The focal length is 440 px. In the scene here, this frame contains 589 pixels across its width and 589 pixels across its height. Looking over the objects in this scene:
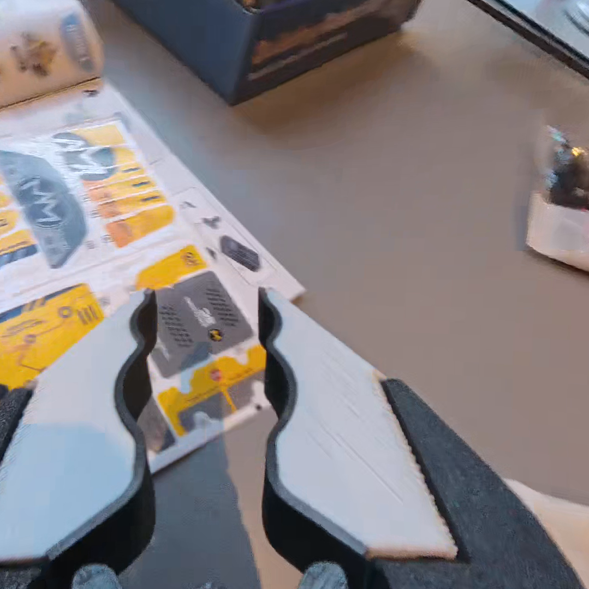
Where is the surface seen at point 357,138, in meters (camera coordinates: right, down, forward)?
(0.038, -0.105, 0.331)

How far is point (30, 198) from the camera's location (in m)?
0.207

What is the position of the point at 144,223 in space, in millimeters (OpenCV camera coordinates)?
(-80, -36, 225)

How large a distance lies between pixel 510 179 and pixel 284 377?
317mm

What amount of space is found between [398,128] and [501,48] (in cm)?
19.1

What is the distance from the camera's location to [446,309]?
271 millimetres

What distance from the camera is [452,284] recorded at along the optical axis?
0.931 feet

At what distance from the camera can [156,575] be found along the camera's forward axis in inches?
5.79

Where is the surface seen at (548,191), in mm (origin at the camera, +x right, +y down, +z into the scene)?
(166, -67, 349)

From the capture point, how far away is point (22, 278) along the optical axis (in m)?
0.184

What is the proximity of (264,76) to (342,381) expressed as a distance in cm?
26.7

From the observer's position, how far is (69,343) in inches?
6.95

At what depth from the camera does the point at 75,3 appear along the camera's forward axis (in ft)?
0.823

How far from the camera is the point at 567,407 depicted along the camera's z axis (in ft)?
0.860

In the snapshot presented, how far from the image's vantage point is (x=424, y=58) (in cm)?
42.1
